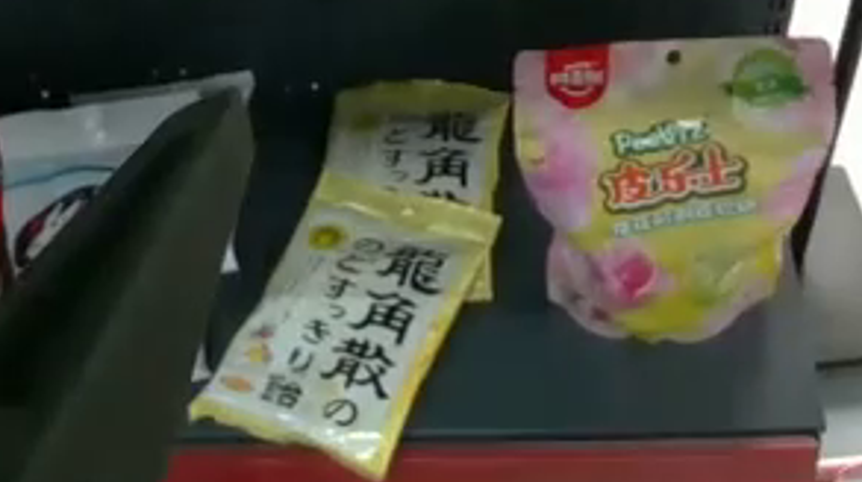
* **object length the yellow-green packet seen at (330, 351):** 7.2in
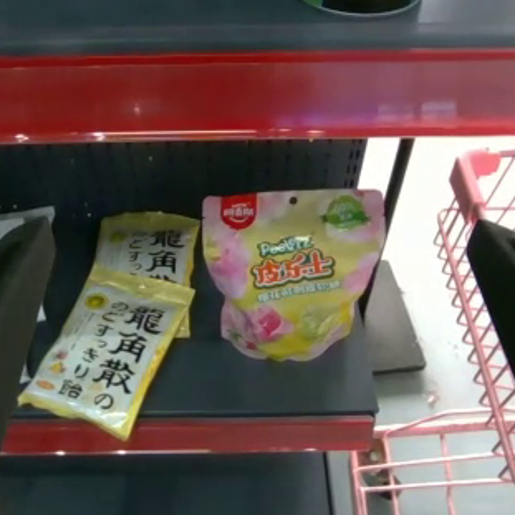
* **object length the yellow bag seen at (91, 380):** 7.1in
